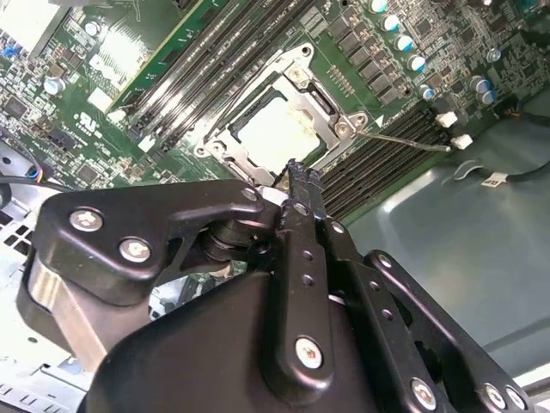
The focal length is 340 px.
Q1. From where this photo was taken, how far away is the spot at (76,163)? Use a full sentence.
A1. The spot at (76,163) lies at roughly 24.0 cm from the camera.

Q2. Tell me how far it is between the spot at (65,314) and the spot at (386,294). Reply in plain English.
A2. Straight-line distance, the spot at (65,314) to the spot at (386,294): 7.6 cm.

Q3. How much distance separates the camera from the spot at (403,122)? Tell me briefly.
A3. The spot at (403,122) is at a depth of 22.1 cm.

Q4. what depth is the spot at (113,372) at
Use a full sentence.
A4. The range from the camera to the spot at (113,372) is 5.1 cm.

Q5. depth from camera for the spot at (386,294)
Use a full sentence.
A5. In this image, the depth of the spot at (386,294) is roughly 9.2 cm.

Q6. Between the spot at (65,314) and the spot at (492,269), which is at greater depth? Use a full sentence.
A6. Of the spot at (65,314) and the spot at (492,269), the one with the larger depth is the spot at (492,269).

